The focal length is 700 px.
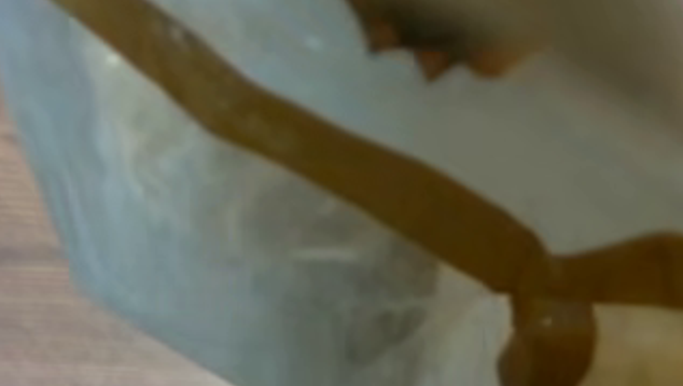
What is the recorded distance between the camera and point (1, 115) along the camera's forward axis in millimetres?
412

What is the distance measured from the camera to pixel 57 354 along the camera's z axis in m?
0.434

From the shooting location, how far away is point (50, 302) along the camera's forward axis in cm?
42.8

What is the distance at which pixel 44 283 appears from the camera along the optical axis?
42.7 centimetres

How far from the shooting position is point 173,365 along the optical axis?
1.374 ft

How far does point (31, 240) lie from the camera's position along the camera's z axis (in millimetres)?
424

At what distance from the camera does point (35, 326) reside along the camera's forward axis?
17.06 inches
